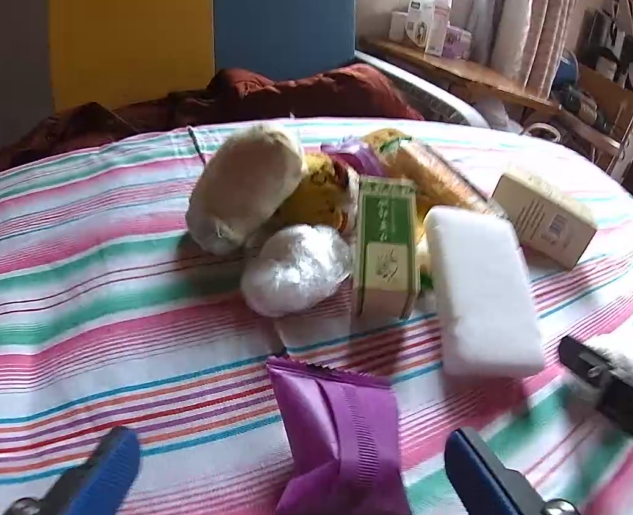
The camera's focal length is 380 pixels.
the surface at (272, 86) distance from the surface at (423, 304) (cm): 48.6
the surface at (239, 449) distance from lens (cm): 12.6
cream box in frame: Yes
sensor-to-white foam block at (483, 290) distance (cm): 17.8
